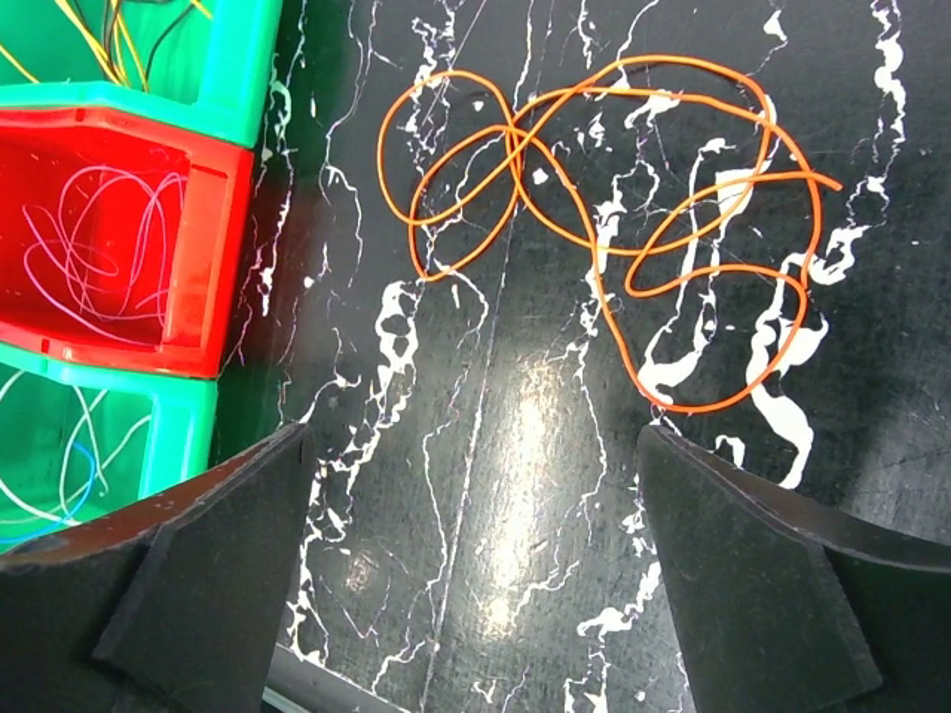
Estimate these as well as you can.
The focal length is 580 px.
How much reach is still needed along the approach axis to get level with the red bin at [124, 207]? About 9.5 in.
How far ahead, along the approach direction, is the green plastic bin at [210, 75] from the gripper fingers? About 8.3 in.
Q: lateral offset of the red bin at [124, 207] from the end effector's fingertips. Left 9.1 in.
To center the gripper on the green plastic bin at [210, 75], go left or right? Left.
